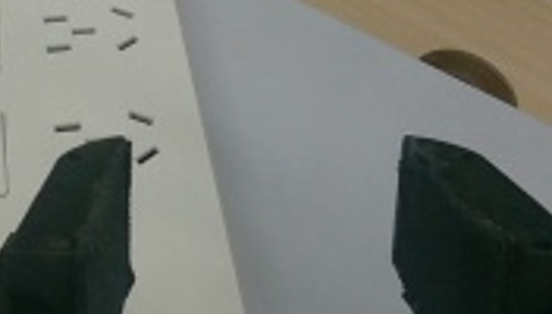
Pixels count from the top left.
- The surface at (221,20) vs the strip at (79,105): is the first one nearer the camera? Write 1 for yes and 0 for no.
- 0
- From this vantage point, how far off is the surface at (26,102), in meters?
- Somewhere near 0.207 meters.
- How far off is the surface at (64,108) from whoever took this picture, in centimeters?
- Roughly 20.9 centimeters.
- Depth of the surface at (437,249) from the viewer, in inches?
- It's roughly 3.5 inches from the lens.
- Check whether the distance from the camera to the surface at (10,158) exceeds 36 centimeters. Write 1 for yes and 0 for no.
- 0
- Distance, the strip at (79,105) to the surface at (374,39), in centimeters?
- Just about 12.7 centimeters.
